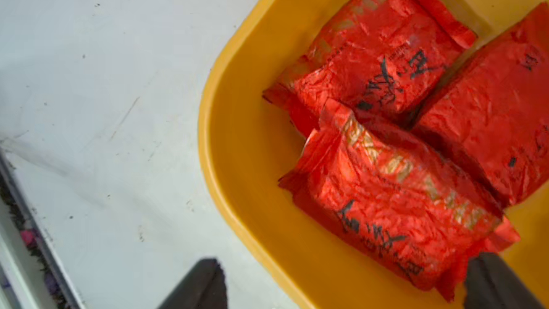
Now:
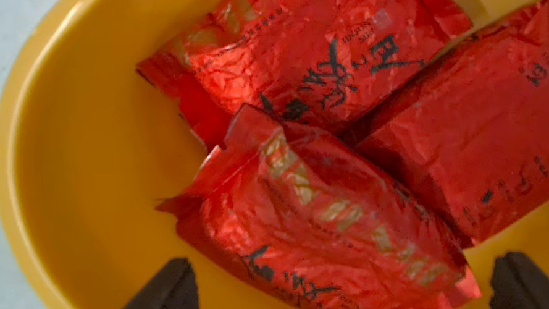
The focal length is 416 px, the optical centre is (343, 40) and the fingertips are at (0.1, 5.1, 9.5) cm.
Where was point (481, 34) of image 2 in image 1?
[487, 43]
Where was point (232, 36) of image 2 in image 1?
[318, 64]
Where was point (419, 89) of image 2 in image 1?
[447, 86]
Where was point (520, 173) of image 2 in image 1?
[534, 140]
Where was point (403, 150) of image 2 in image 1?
[442, 131]
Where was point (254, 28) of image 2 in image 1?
[331, 57]
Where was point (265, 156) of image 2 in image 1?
[344, 132]
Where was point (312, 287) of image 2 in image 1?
[388, 237]
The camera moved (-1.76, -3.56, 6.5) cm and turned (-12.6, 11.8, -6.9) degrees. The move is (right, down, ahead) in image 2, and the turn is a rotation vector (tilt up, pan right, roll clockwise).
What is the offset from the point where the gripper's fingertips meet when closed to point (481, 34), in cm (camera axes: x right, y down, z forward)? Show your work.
In image 1: (487, 43)
Lens distortion: small
Without the rotation = (487, 43) rotated by (12.6, -11.8, 6.9) degrees = (402, -36)
Disparity in x = 402 - 481 = -79 px
Pixels from centre = 402 - 343 = 59 px
Depth = (focal length · move right - pixels from centre · move ahead) / disparity = (416 · (-1.76) - 59 · 6.5) / (-79) = (-732.16 - 383.5) / (-79) = -1115.66 / (-79) = 14.1 cm
Right of the camera = (x - centre x) · depth / focal length = (481 - 343) · 14.1 / 416 = 4.7 cm
Down from the camera = (y - centre y) · depth / focal length = (34 - 40) · 14.1 / 416 = -0.2 cm
Offset = (right, down, depth) - fingertips = (4.7, -0.2, 14.1) - (0.1, 5.1, 9.5) = (4.6, -5.3, 4.6) cm
Would closing now pinch that exact spot? no
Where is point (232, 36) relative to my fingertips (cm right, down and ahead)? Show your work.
In image 1: (318, 64)
Lens distortion: small
Without the rotation = (318, 64) rotated by (12.6, -11.8, 6.9) degrees = (231, -38)
Disparity in y = -38 - 36 = -74 px
Pixels from centre = -38 - 40 = -78 px
Depth = (focal length · move down - pixels from centre · move ahead) / disparity = (416 · (-3.56) - (-78) · 6.5) / (-74) = (-1480.96 - (-507)) / (-74) = -973.96 / (-74) = 13.2 cm
Right of the camera = (x - centre x) · depth / focal length = (232 - 343) · 13.2 / 416 = -3.5 cm
Down from the camera = (y - centre y) · depth / focal length = (36 - 40) · 13.2 / 416 = -0.1 cm
Offset = (right, down, depth) - fingertips = (-3.5, -0.1, 13.2) - (0.1, 5.1, 9.5) = (-3.6, -5.2, 3.7) cm
Would closing now pinch that exact spot? no
